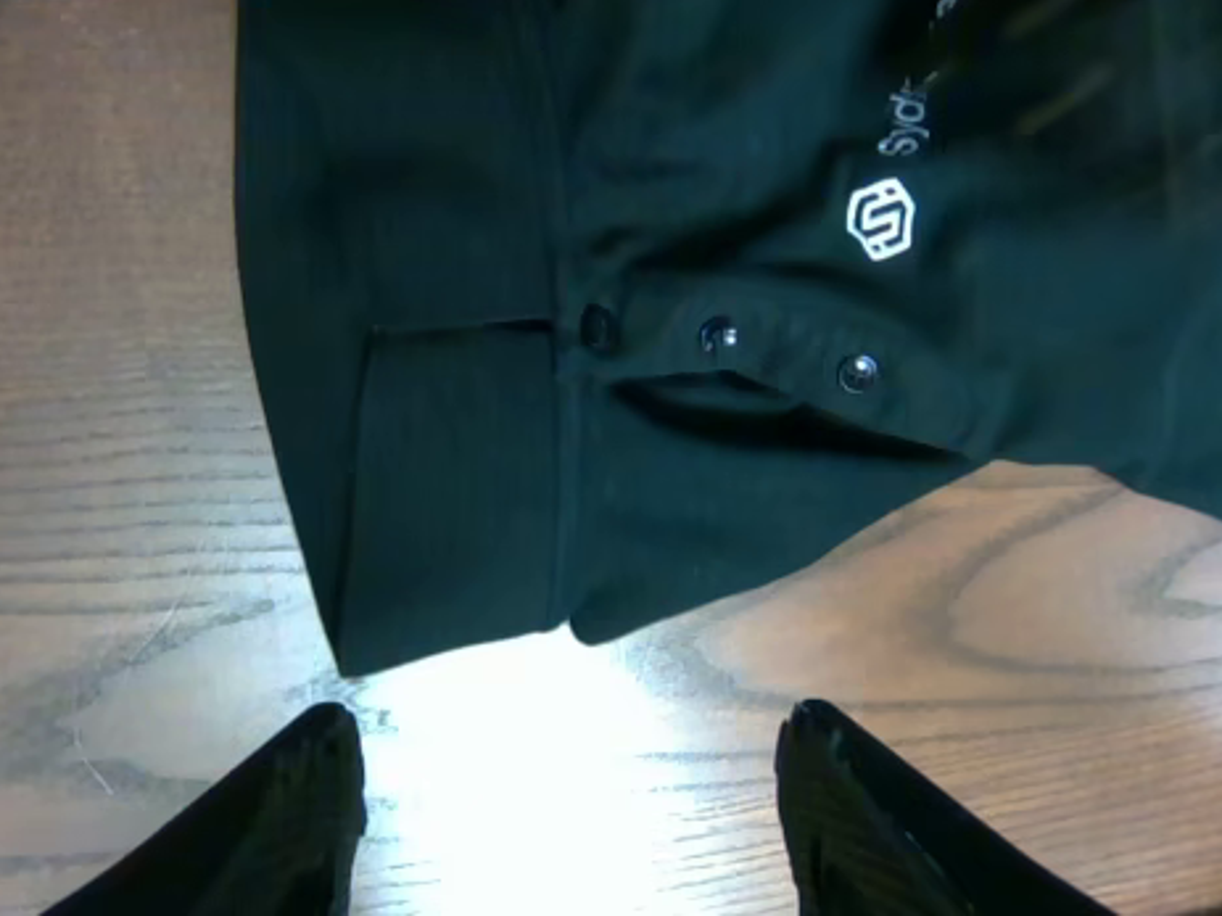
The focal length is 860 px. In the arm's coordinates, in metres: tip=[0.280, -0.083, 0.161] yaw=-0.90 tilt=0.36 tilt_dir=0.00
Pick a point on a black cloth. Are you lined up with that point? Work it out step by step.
Black cloth: pixel (735, 244)
Spot straight below the gripper: (448, 472)
Offset right in the image ≈ 0.085 m
Offset up in the image ≈ 0.063 m
Image right, in the arm's axes = (cos(yaw), sin(yaw)) = (cos(-0.90), sin(-0.90)) = (0.622, -0.783)
Image up, in the arm's axes = (-sin(yaw), cos(yaw)) = (0.783, 0.622)
Move = offset right · image right + offset up · image up = 0.085 · (0.622, -0.783) + 0.063 · (0.783, 0.622) = (0.102, -0.027) m
Goal = tip + move = (0.280, -0.083) + (0.102, -0.027) = (0.382, -0.110) m
Distance to move = √(0.102² + (-0.027)²) = 0.106 m
Lined up (within 0.02 m)? 0.106 ≥ 0.02, so no
